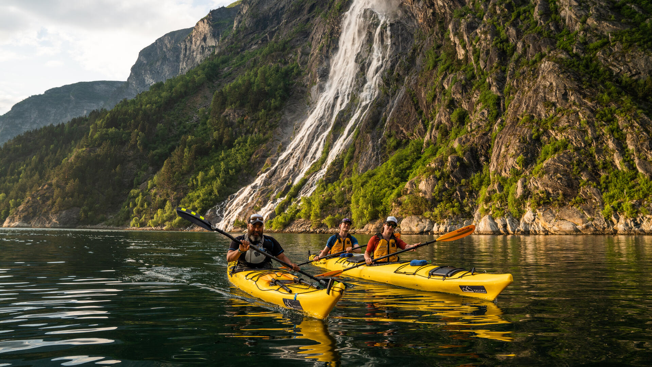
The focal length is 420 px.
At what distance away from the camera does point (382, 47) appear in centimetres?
7856

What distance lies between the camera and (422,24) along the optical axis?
7488 cm

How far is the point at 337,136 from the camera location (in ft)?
244

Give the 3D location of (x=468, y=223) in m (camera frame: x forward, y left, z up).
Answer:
(46.94, -15.88, -4.50)

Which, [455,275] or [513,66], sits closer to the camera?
[455,275]

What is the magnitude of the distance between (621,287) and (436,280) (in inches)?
174

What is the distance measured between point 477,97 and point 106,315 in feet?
190

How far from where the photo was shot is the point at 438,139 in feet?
199

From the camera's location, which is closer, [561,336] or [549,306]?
[561,336]

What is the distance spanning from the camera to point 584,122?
41844mm

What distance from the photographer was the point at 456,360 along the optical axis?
5047 millimetres

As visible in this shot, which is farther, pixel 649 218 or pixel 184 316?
pixel 649 218

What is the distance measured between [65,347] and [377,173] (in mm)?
58108

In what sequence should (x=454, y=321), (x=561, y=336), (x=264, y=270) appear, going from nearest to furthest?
(x=561, y=336) → (x=454, y=321) → (x=264, y=270)

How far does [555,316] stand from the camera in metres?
7.34

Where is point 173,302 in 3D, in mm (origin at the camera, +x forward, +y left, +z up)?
(9156, 3320, -2595)

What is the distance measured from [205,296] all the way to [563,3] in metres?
59.4

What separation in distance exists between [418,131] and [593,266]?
5241cm

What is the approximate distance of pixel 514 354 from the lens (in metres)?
5.24

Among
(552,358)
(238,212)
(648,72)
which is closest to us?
(552,358)

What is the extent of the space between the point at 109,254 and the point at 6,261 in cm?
502

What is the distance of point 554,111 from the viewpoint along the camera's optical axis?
4522cm

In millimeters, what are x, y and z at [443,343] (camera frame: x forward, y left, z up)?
(5789, -1617, -2198)
